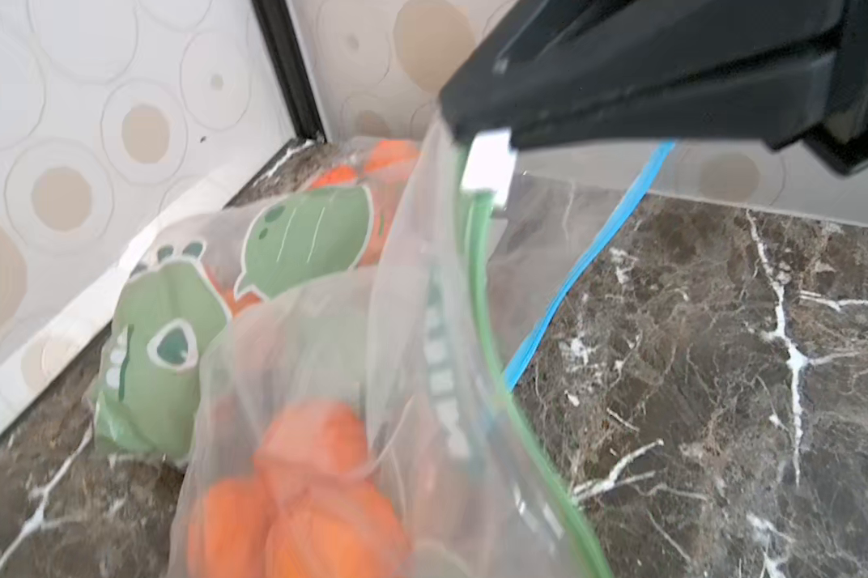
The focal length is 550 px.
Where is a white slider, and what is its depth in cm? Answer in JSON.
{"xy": [488, 156], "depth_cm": 12.5}
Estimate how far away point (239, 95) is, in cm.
68.4
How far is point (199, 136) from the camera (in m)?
0.652
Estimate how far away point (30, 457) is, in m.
0.464
